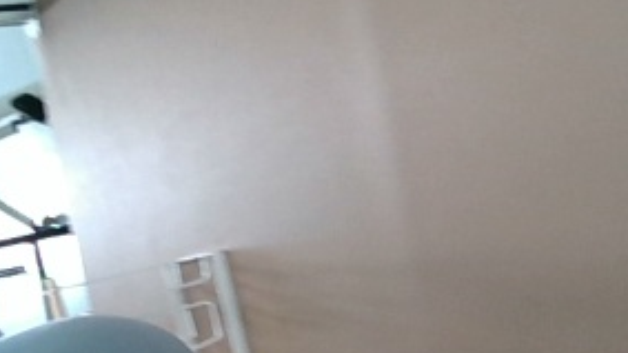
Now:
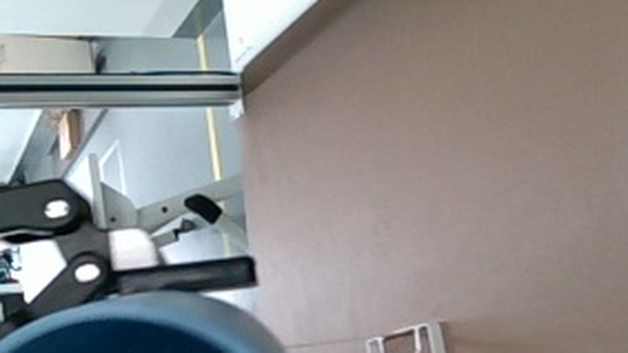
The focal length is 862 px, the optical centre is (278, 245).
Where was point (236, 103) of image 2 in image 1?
[32, 22]
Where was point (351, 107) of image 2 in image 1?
[134, 38]
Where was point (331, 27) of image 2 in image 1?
out of view
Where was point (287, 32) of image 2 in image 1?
out of view
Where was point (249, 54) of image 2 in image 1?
out of view
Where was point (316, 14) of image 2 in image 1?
out of view
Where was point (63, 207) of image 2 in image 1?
moved
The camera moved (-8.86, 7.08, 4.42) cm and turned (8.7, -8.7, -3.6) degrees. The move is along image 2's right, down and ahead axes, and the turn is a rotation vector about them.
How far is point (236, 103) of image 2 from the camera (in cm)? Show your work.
Same point in image 1: (32, 22)
Lens distortion: small
With the camera's turn undone = (32, 22) rotated by (-8.7, 8.7, 3.6) degrees = (183, 152)
Parallax in x = 183 - 236 = -53 px
Pixels from centre = 183 - 278 = -95 px
Depth = (focal length * move right - pixels from centre * move ahead) / parallax = (862 * (-8.86) - (-95) * 4.42) / (-53) = (-7637.32 - (-419.9)) / (-53) = -7217.42 / (-53) = 136.2 cm
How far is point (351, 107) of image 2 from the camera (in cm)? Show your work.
Same point in image 1: (134, 38)
Lens distortion: small
With the camera's turn undone = (134, 38) rotated by (-8.7, 8.7, 3.6) degrees = (277, 170)
Parallax in x = 277 - 351 = -74 px
Pixels from centre = 277 - 278 = -1 px
Depth = (focal length * move right - pixels from centre * move ahead) / parallax = (862 * (-8.86) - (-1) * 4.42) / (-74) = (-7637.32 - (-4.42)) / (-74) = -7632.9 / (-74) = 103.1 cm
